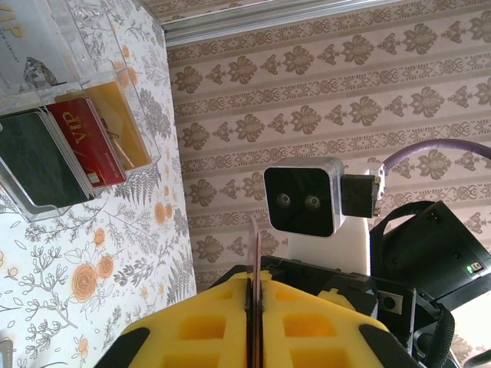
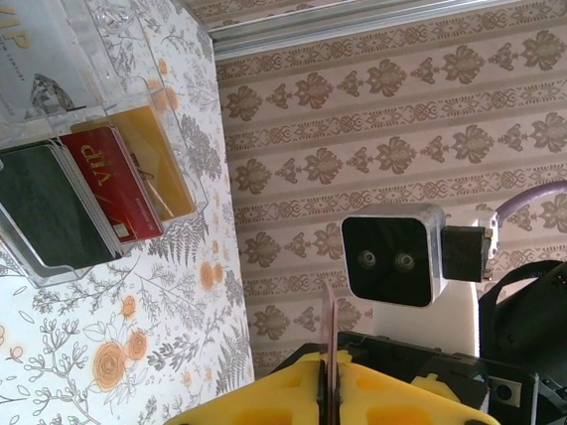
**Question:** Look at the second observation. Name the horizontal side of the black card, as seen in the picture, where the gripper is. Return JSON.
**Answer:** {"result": "right"}

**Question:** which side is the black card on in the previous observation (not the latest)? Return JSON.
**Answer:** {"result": "left"}

